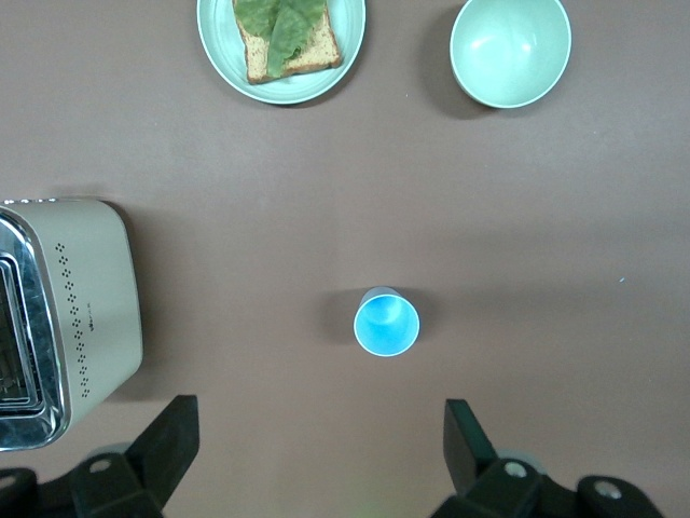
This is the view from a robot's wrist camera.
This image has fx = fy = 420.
the blue cup @ column 386, row 321 depth along approach from the gripper tips:
408 millimeters
fingertips to the toaster @ column 70, row 323:
377 millimeters
hand lateral shift for the blue cup @ column 386, row 321:
62 millimeters to the right
